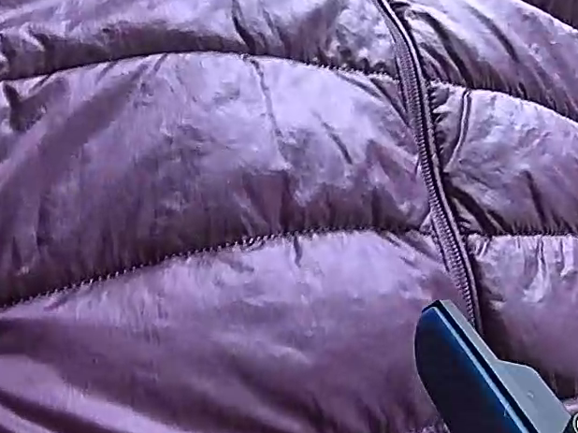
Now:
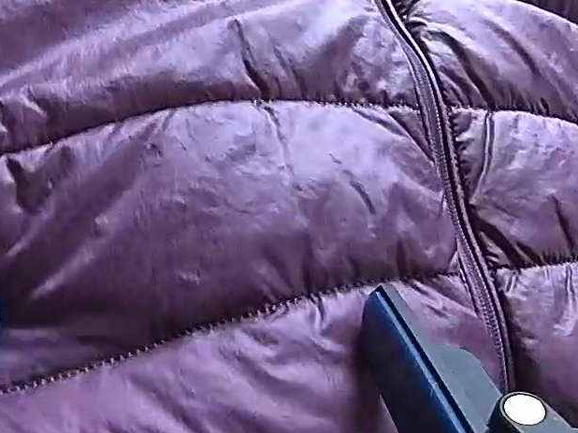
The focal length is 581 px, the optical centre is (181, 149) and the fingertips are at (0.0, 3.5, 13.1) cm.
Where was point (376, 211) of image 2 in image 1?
[353, 162]
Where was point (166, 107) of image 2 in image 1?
[158, 51]
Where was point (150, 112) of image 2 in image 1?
[142, 55]
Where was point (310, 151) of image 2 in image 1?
[291, 103]
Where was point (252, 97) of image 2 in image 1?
[240, 51]
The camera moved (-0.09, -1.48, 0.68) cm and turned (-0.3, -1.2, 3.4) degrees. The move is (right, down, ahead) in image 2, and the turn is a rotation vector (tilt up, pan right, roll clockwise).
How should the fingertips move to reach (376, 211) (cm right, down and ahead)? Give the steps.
Same point in image 1: (353, 162)
Lens distortion: small
Corrected for the turn = (353, 162) rotated by (0.3, 1.2, -3.4) degrees = (367, 148)
Parallax in y = 148 - 211 = -63 px
Pixels from centre = 148 - 149 = -1 px
Depth = (focal length * move down - pixels from centre * move ahead) / parallax = (581 * (-1.48) - (-1) * 0.68) / (-63) = (-859.88 - (-0.68)) / (-63) = -859.2 / (-63) = 13.6 cm
Right of the camera: about 4.8 cm
Down from the camera: about 1.5 cm
Offset = (right, down, depth) - fingertips = (4.8, 1.5, 13.6) - (0.0, 3.5, 13.1) = (4.8, -2.0, 0.5) cm
Between the fingers? maybe
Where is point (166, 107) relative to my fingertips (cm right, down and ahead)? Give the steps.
Same point in image 1: (158, 51)
Lens distortion: small
Corrected for the turn = (158, 51) rotated by (0.3, 1.2, -3.4) degrees = (164, 49)
Parallax in y = 49 - 107 = -58 px
Pixels from centre = 49 - 149 = -100 px
Depth = (focal length * move down - pixels from centre * move ahead) / parallax = (581 * (-1.48) - (-100) * 0.68) / (-58) = (-859.88 - (-68)) / (-58) = -791.88 / (-58) = 13.7 cm
Right of the camera = (x - centre x) * depth / focal length = (166 - 181) * 13.7 / 581 = -0.4 cm
Down from the camera = (y - centre y) * depth / focal length = (107 - 149) * 13.7 / 581 = -1.0 cm
Offset = (right, down, depth) - fingertips = (-0.4, -1.0, 13.7) - (0.0, 3.5, 13.1) = (-0.4, -4.5, 0.6) cm
Between the fingers? no
